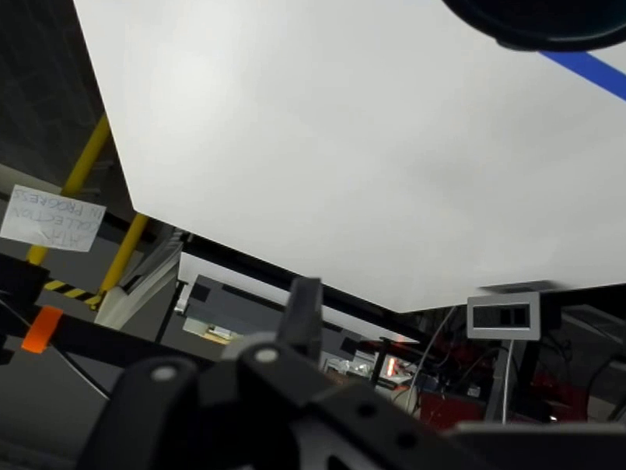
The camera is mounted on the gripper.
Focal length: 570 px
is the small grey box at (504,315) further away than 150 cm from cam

no

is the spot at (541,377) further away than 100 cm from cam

yes

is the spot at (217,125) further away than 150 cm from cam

no

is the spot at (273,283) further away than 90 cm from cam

yes

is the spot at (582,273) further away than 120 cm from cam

no

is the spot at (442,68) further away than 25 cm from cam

yes

